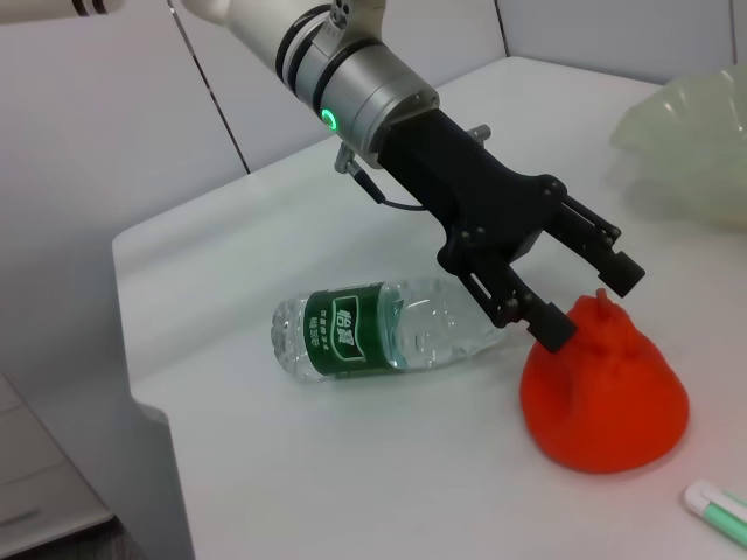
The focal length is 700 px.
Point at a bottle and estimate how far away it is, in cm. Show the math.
Pixel: (421, 323)
Endpoints: (380, 284), (391, 370)
Size in pixels = sqrt((391 - 380)^2 + (370 - 284)^2) = 87 px
True size ≈ 5.6 cm
Depth = focal length * true size / size in pixels = 700 * 5.6 / 87 = 45.1 cm
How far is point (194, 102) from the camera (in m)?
0.87
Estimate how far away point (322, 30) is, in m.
0.40
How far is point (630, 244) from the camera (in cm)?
52.1
